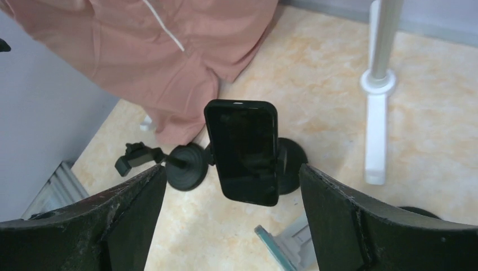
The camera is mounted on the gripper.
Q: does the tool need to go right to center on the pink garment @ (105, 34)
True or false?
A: false
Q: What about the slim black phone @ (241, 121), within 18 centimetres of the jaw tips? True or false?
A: true
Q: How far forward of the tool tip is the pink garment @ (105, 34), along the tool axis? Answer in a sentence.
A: In the gripper's forward direction, the gap from the tips to the pink garment @ (105, 34) measures 13.6 inches.
